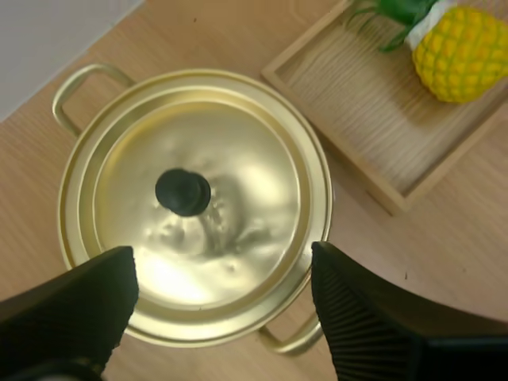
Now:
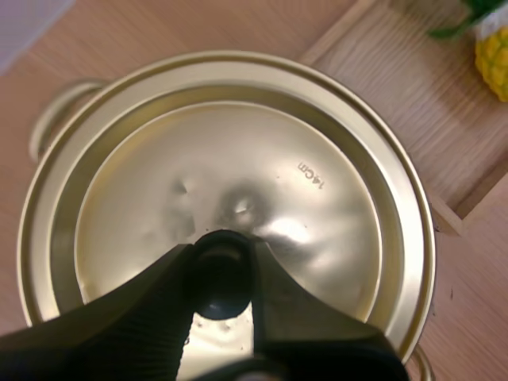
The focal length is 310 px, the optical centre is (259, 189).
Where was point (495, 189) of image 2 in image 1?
[436, 173]
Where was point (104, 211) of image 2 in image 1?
[98, 156]
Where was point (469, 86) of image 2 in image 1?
[416, 90]
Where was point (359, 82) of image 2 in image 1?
[319, 85]
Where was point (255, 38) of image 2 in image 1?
[238, 54]
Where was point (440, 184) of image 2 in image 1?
[390, 170]
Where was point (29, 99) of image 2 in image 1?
[67, 96]
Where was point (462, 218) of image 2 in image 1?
[405, 197]
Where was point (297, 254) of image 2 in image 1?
[235, 194]
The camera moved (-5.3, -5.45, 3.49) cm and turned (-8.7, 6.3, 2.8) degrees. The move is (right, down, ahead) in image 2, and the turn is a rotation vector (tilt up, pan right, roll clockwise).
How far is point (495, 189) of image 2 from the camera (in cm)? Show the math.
Match in image 1: (436, 173)
Lens distortion: small
Without the rotation = (436, 173) rotated by (8.7, -6.3, -2.8) degrees = (394, 120)
Shift in x = 394 - 495 = -101 px
Pixels from centre = 394 - 259 = 135 px
Depth = (focal length * move right - pixels from centre * move ahead) / shift = (310 * (-5.3) - 135 * 3.49) / (-101) = (-1643 - 471.15) / (-101) = -2114.15 / (-101) = 20.9 cm
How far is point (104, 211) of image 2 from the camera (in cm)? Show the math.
Match in image 1: (98, 156)
Lens distortion: small
Without the rotation = (98, 156) rotated by (8.7, -6.3, -2.8) degrees = (44, 113)
Shift in y = 113 - 211 = -98 px
Pixels from centre = 113 - 189 = -76 px
Depth = (focal length * move down - pixels from centre * move ahead) / shift = (310 * (-5.45) - (-76) * 3.49) / (-98) = (-1689.5 - (-265.24)) / (-98) = -1424.26 / (-98) = 14.5 cm
